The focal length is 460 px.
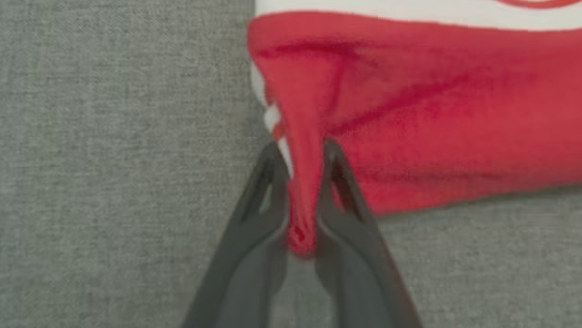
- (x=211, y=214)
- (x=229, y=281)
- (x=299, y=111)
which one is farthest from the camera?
(x=211, y=214)

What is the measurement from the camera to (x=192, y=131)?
0.421ft

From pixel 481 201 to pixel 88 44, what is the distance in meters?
0.123

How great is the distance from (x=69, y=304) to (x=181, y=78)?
67 millimetres

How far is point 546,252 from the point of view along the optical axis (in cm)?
12.6

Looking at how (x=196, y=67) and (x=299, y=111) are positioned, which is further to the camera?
(x=196, y=67)

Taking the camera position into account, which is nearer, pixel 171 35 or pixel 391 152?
pixel 391 152

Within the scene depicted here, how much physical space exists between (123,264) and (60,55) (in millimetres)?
65

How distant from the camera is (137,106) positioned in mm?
129

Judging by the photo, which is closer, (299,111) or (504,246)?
(299,111)

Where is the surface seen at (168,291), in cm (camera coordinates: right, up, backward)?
(-3.1, -3.2, -11.8)

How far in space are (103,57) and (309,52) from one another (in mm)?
68

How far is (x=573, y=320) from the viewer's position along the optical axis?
12.3 centimetres

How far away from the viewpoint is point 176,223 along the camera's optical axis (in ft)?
0.399

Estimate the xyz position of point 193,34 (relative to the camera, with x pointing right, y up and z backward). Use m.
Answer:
(-0.030, 0.040, -0.137)

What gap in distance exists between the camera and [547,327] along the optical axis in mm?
122

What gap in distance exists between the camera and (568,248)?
127 millimetres

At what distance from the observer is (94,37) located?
135mm

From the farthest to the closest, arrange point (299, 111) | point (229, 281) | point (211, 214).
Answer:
point (211, 214) → point (299, 111) → point (229, 281)

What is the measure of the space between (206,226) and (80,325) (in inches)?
1.52

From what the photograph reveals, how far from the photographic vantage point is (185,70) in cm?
13.3

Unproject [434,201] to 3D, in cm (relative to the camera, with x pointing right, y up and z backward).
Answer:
(3.8, -1.0, -12.4)

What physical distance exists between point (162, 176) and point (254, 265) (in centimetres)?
6.2
